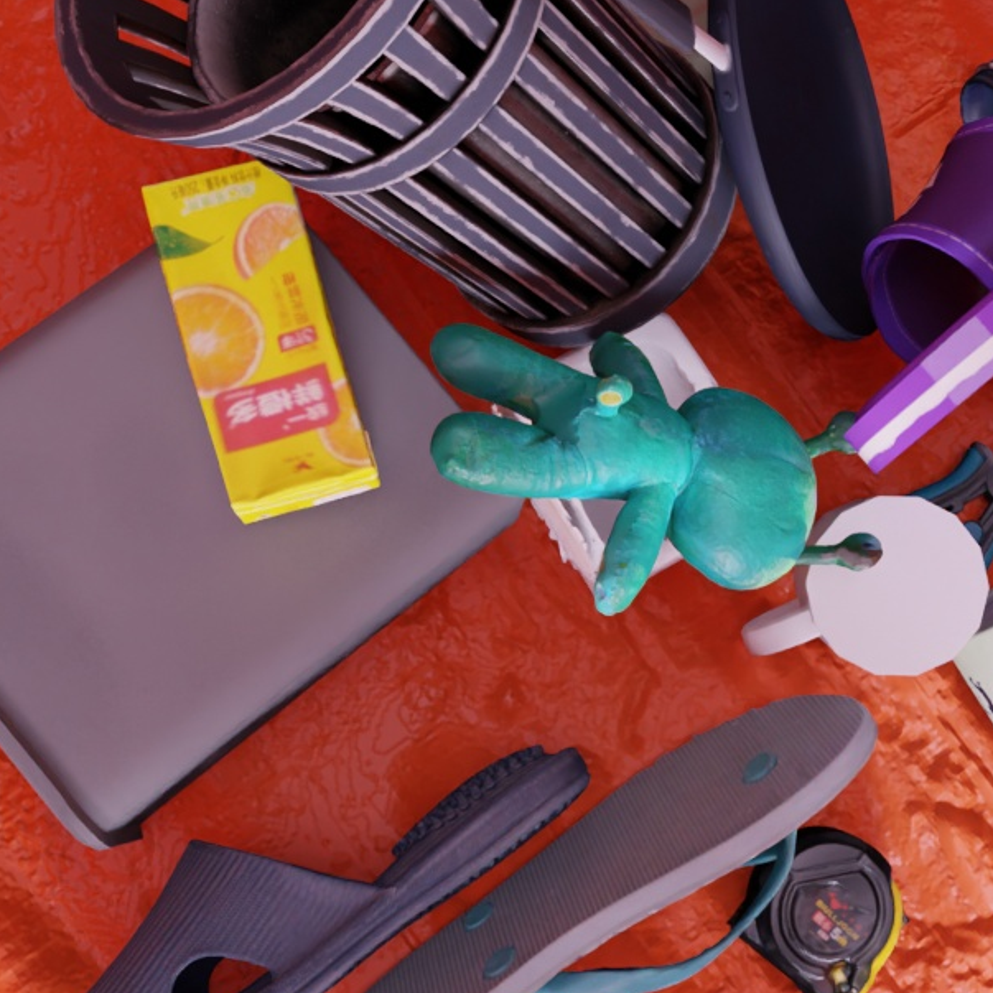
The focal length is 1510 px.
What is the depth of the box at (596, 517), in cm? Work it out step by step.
Opposite edges: (579, 347), (669, 567)
Physical size: about 10.3 cm
Size in the image = sqrt((669 - 579)^2 + (567 - 347)^2) = 238 px
Depth = focal length * physical size / size in the image = 1510 * 10.3 / 238 = 65.3 cm
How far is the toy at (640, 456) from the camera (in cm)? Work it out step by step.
Opposite edges: (437, 428), (850, 451)
Physical size: about 15.9 cm
Size in the image = sqrt((850 - 437)^2 + (451 - 428)^2) = 414 px
Depth = focal length * physical size / size in the image = 1510 * 15.9 / 414 = 58.0 cm
